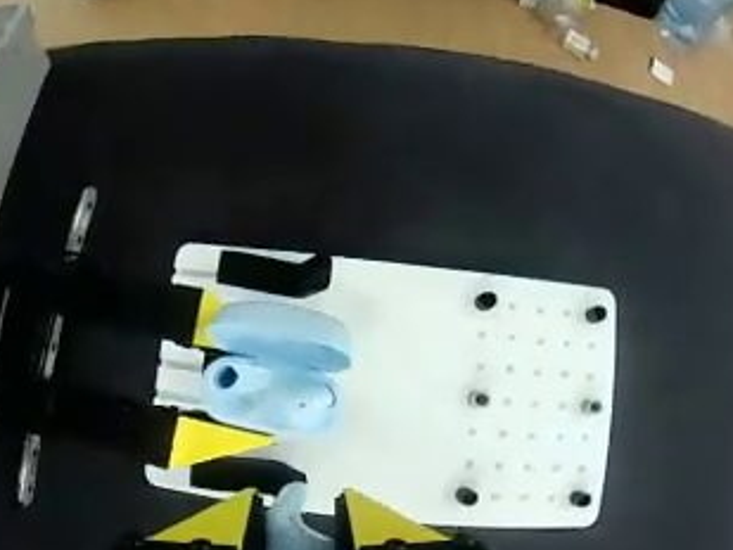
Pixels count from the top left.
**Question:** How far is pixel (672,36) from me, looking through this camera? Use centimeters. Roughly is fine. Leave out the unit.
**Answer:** 134

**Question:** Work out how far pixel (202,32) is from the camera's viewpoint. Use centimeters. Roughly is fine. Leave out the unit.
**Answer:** 124

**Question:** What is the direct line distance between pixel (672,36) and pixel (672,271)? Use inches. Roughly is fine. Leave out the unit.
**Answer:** 60

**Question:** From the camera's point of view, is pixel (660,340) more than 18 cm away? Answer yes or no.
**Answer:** yes

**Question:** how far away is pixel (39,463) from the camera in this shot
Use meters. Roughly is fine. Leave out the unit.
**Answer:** 0.27

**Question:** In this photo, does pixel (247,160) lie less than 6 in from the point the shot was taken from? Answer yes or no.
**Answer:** no

